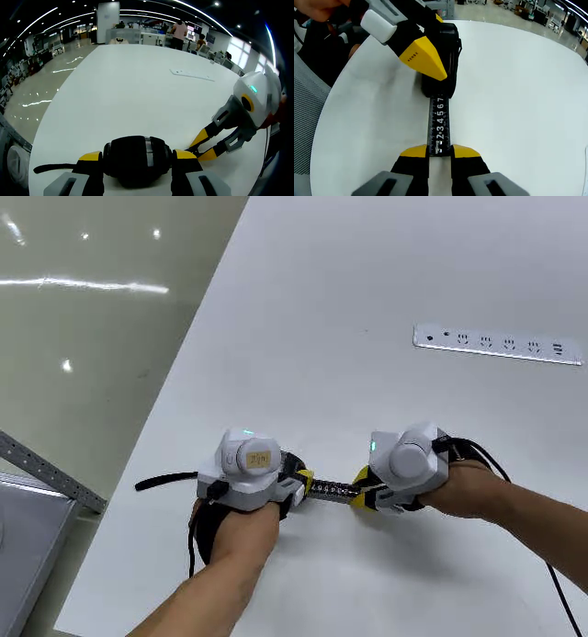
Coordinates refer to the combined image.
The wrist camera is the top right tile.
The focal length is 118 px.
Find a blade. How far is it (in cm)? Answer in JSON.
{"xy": [440, 116], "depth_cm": 13.3}
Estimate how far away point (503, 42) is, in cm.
26.3
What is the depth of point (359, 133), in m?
0.132
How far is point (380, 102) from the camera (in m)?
0.164
